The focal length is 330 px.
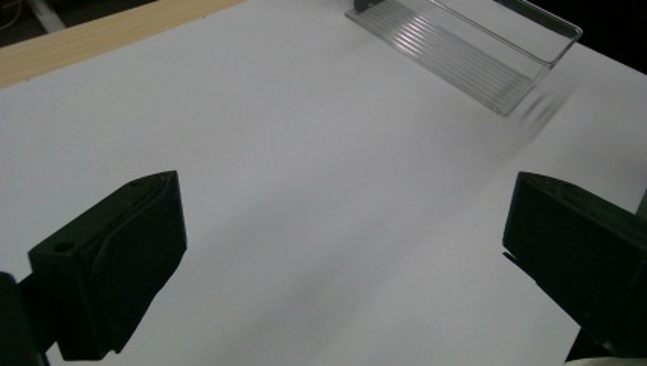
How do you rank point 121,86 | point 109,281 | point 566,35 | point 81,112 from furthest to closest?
point 566,35, point 121,86, point 81,112, point 109,281

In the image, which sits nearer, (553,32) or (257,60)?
(257,60)

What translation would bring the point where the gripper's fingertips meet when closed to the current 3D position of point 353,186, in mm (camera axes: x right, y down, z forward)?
(17, 1, 189)

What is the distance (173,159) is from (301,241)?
137 millimetres

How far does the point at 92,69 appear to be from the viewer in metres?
0.343

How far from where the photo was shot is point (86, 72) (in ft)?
1.113

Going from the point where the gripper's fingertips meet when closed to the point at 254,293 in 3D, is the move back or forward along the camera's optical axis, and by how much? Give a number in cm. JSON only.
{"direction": "forward", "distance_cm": 12.7}

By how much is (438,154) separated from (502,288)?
13.7 centimetres

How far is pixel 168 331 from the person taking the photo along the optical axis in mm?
219

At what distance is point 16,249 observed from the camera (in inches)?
9.25

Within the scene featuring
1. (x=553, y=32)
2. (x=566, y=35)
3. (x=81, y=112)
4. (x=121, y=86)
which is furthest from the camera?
(x=553, y=32)

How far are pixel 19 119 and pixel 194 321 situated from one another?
251 mm

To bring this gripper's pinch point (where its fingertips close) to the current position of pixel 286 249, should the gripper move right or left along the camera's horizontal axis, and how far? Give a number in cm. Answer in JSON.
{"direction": "left", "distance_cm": 3.9}

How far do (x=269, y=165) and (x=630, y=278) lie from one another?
0.267 meters

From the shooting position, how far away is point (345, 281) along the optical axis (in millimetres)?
252

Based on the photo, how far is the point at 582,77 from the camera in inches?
17.29

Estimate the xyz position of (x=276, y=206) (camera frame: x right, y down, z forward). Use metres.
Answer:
(-0.039, 0.020, 0.280)

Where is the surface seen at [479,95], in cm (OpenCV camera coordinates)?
(18.6, -10.5, 39.2)

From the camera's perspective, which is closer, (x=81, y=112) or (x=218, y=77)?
(x=81, y=112)

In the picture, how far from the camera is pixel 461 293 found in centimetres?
25.8

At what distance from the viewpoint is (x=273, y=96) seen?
0.352 m

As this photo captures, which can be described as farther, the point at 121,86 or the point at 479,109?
the point at 479,109

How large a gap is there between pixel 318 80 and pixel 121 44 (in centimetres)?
24.4

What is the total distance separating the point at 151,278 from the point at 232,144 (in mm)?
250

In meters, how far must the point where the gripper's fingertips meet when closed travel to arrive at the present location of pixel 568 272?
0.062

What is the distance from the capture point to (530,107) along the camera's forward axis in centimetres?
39.2

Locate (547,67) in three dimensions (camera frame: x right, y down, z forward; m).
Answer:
(0.221, -0.114, 0.325)
